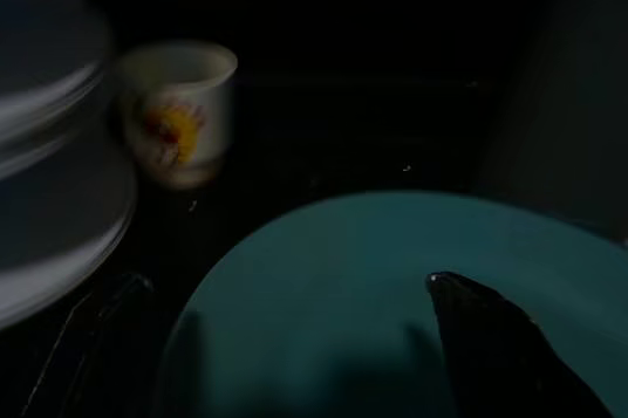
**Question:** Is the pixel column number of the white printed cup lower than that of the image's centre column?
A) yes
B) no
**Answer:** A

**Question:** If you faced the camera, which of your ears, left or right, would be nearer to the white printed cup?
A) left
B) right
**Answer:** B

